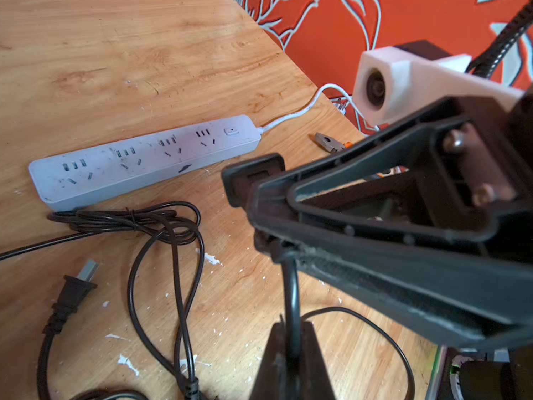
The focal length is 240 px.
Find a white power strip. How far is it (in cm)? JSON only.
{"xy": [79, 178], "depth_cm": 22.1}
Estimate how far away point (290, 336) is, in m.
0.081
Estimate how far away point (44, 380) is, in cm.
16.8
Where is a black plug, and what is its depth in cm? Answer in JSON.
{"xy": [77, 288], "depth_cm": 18.9}
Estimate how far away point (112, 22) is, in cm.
35.3
